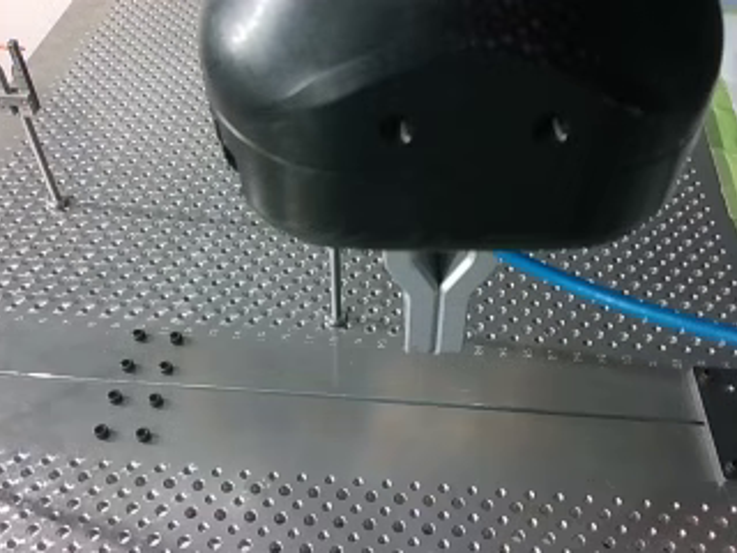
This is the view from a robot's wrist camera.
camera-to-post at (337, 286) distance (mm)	562
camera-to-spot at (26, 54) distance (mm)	936
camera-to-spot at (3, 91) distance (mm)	599
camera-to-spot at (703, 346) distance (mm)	580
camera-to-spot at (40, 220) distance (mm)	666
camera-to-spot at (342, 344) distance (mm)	573
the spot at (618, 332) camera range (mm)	588
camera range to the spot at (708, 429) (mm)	522
